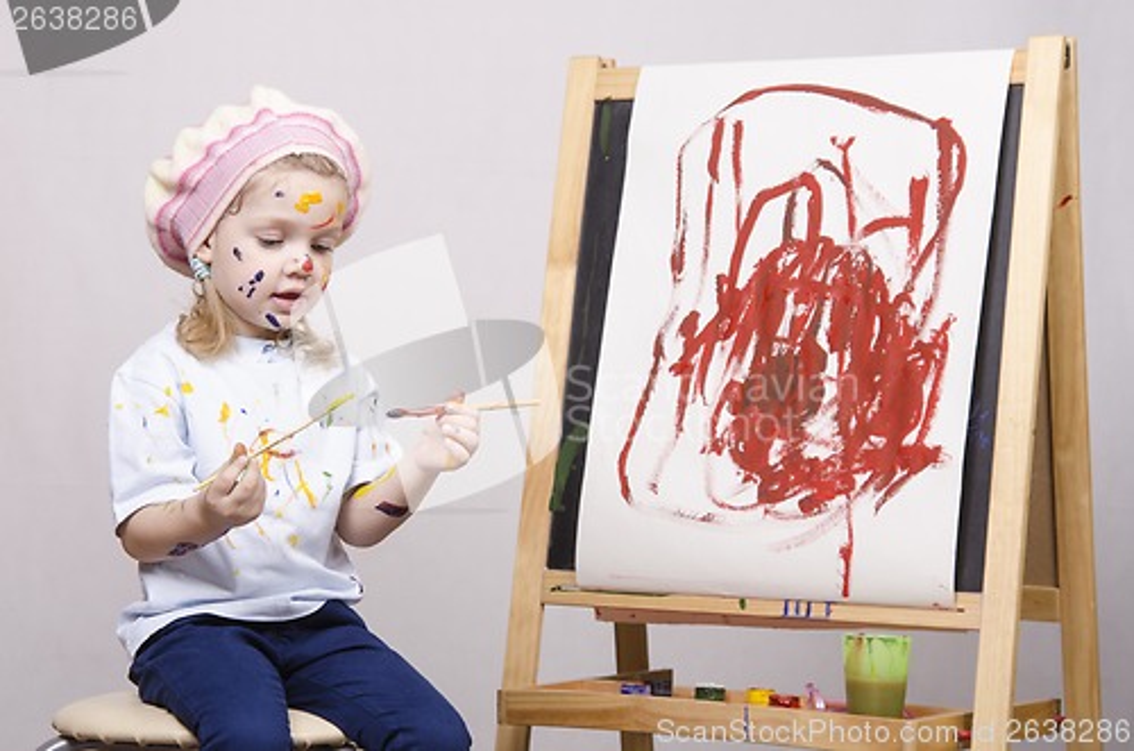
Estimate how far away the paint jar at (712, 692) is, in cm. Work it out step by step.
Endpoints: (693, 691), (726, 694)
Actual size ≈ 3.9 cm
Apparent size = √((726 - 693)² + (694 - 691)²) = 33 px
Focal length ≈ 1890 px
Distance from the camera = focal length × actual size / apparent size = 1890 × 3.9 / 33 = 223.4 cm
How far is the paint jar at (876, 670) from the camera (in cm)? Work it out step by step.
Endpoints: (876, 633), (876, 716)
Actual size ≈ 9.4 cm
Apparent size = 716 - 633 = 83 px
Distance from the camera = focal length × actual size / apparent size = 1890 × 9.4 / 83 = 214.0 cm
